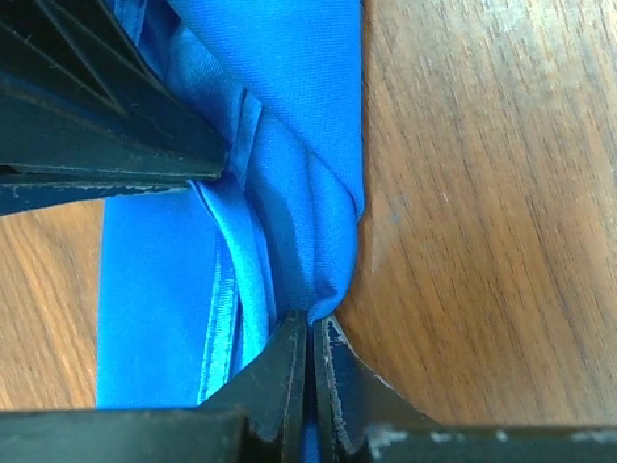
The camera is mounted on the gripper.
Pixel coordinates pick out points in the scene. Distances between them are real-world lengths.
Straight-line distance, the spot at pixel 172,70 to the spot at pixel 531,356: 12.2 cm.
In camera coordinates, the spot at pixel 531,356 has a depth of 13.1 cm.
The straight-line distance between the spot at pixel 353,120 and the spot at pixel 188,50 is 4.8 cm.
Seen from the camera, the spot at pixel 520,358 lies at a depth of 13.2 cm.
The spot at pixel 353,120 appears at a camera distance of 13.3 cm.
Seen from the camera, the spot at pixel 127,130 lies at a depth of 10.5 cm.
